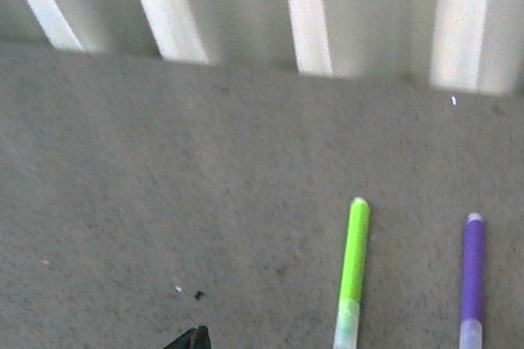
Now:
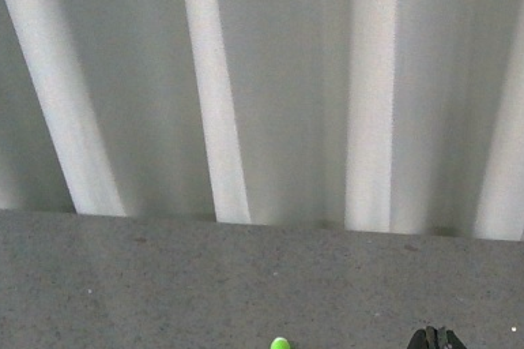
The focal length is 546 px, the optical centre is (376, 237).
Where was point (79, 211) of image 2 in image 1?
[164, 57]
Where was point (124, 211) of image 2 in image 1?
[207, 58]
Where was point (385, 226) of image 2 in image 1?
[472, 86]
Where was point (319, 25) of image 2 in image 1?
out of view
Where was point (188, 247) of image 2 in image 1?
[271, 99]
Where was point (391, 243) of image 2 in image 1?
[477, 104]
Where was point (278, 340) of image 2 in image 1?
[358, 201]
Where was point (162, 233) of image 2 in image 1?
[246, 84]
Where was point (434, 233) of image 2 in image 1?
out of view
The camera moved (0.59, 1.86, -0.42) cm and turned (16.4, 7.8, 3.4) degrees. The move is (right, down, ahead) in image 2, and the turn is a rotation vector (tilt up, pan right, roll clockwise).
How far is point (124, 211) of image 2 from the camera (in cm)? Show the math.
Same point in image 1: (207, 58)
Lens distortion: small
Corrected for the turn = (207, 58) rotated by (-16.4, -7.8, -3.4) degrees = (126, 228)
Shift in y = 228 - 211 = 17 px
Pixels from centre = 228 - 237 = -9 px
Depth = (focal length · move down - pixels from centre · move ahead) / shift = (546 · 1.86 - (-9) · (-0.42)) / 17 = (1015.56 - 3.78) / 17 = 1011.78 / 17 = 59.5 cm
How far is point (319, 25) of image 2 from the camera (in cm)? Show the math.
Same point in image 1: out of view, so can't triangulate
Depth by eye ≈ 50.9 cm
